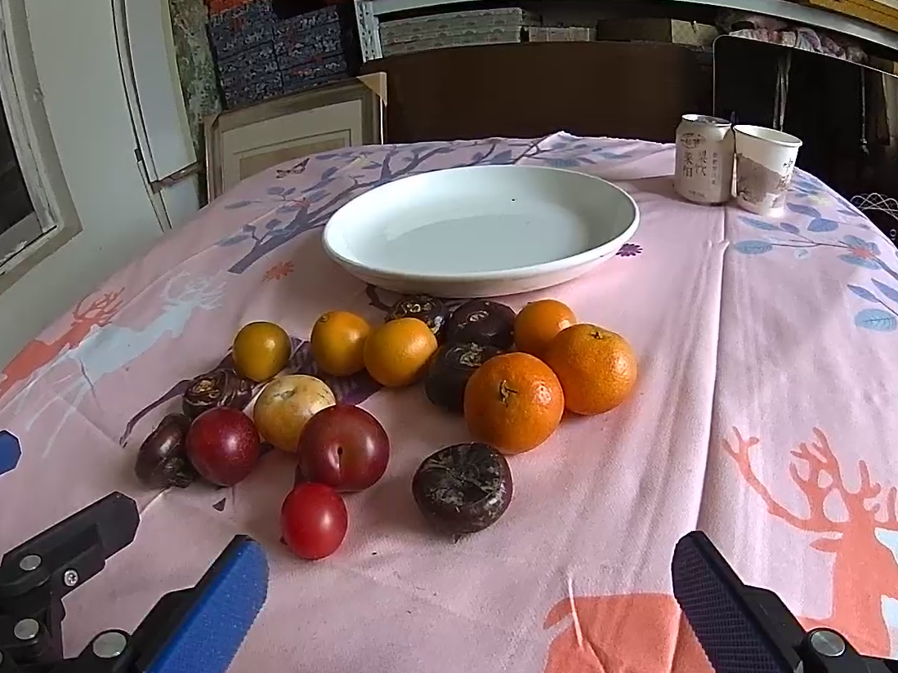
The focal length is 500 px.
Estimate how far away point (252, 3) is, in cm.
112.9
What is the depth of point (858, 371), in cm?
24.0
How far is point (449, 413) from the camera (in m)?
0.260
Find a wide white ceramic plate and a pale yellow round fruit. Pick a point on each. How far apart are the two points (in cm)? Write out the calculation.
Wide white ceramic plate: at (480, 229), depth ≈ 42.6 cm
Pale yellow round fruit: at (286, 405), depth ≈ 23.4 cm
Gap in the image plane ≈ 18.0 cm
Depth gap = 42.6 - 23.4 = 19.2 cm
Distance = √(gap in the image plane² + depth gap²) = √(18.0² + 19.2²) = 26.3 cm
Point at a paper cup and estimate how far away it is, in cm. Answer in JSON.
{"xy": [766, 154], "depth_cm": 38.4}
